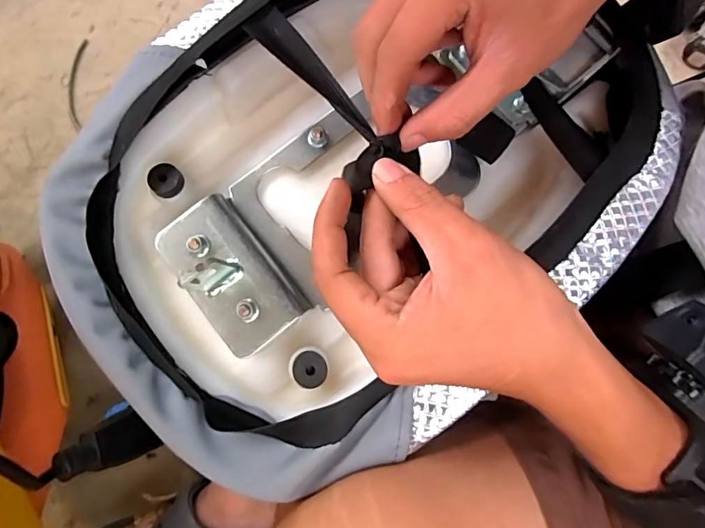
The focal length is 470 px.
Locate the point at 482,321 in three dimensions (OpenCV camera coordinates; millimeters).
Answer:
(51, 22, 188)

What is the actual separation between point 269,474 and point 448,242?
0.508 ft

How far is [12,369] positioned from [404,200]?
17.82 inches

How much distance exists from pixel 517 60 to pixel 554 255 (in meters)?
0.11

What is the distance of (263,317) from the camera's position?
27.0cm

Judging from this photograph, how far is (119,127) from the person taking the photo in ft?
0.86

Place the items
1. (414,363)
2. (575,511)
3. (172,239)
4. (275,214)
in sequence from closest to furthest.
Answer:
1. (414,363)
2. (575,511)
3. (172,239)
4. (275,214)

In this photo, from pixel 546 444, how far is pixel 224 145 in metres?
0.26

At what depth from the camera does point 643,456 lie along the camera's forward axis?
7.91 inches

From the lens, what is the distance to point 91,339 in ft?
0.84

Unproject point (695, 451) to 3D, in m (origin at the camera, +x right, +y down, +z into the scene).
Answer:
(0.141, 0.076, 0.203)

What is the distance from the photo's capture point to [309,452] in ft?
0.83

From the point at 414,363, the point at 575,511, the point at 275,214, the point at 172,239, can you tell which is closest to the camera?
the point at 414,363

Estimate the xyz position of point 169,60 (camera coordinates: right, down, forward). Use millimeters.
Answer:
(-108, -121, 267)

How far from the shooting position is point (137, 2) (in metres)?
0.81

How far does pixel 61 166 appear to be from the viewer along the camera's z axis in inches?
10.35

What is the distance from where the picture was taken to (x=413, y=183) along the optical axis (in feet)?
0.68

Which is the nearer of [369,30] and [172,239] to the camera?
[369,30]

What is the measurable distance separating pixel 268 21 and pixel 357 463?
0.818ft

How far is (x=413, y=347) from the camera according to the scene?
0.619 feet

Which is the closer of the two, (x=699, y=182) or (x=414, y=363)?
(x=414, y=363)

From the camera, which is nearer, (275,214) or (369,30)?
(369,30)

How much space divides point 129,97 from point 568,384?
0.882ft
